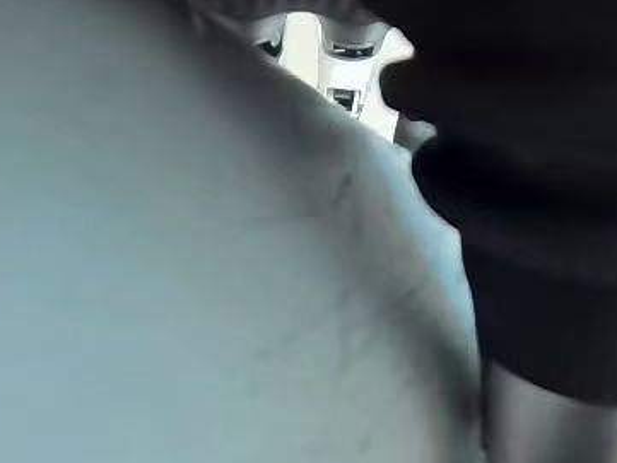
How far back from the lens is point 241,431 (cm)?
Answer: ~6.5 cm
Estimate the distance from the camera to point 24,48. Use cm.
Answer: ~6.3 cm
Point 479,275 is how far from the camera (cm)?
Answer: ~8.0 cm
What is the true 3D distance from point 407,163 to point 200,168 (cm)?
Answer: ~4.3 cm
Tell me how far into the scene point 53,183 sits, measured from the camera. Use cm.
Answer: ~6.0 cm
What's the camera depth reading for point 407,163 (cm)?
Answer: ~9.5 cm
Can you tell how far point 166,173 is from the camera (cm)?
Answer: ~6.5 cm
